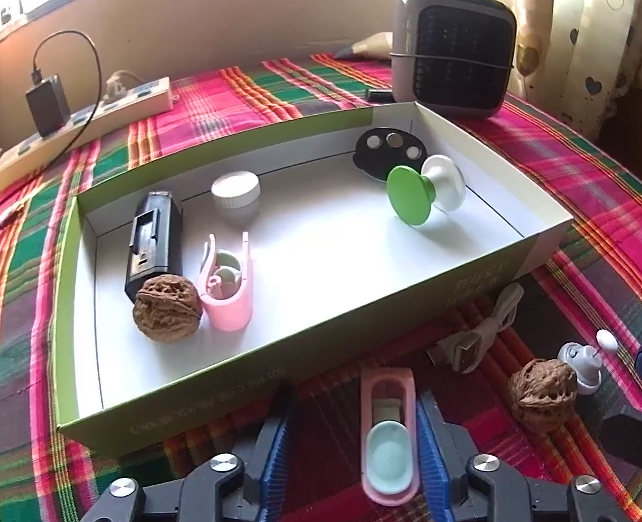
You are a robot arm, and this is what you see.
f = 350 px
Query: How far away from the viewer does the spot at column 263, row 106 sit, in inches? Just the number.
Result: 12.6
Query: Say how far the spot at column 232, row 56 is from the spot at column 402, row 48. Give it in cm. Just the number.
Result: 35.1
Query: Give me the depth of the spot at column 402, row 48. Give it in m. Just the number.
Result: 0.259
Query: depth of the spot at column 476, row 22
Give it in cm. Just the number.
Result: 23.1
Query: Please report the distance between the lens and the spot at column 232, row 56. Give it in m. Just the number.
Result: 0.492
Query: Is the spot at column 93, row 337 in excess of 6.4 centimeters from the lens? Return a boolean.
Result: True
